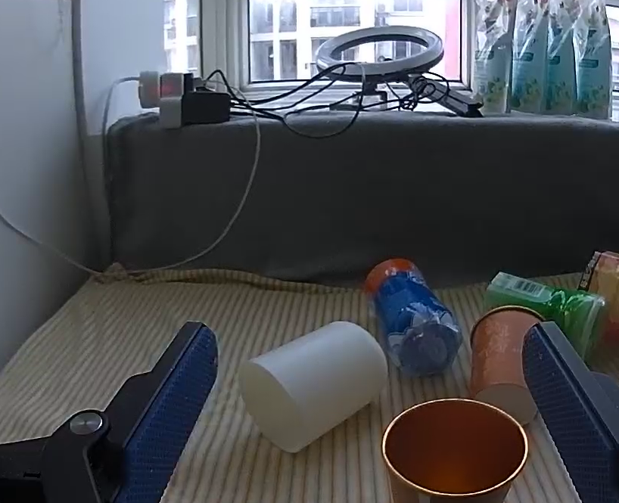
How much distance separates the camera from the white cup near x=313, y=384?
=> 30.0 cm.
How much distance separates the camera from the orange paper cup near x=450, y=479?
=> 24.7 cm.
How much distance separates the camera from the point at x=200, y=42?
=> 117.9 cm.
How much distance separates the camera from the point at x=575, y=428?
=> 7.9 cm.
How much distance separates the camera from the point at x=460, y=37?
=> 118.0 cm.
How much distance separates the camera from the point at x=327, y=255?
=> 58.9 cm.
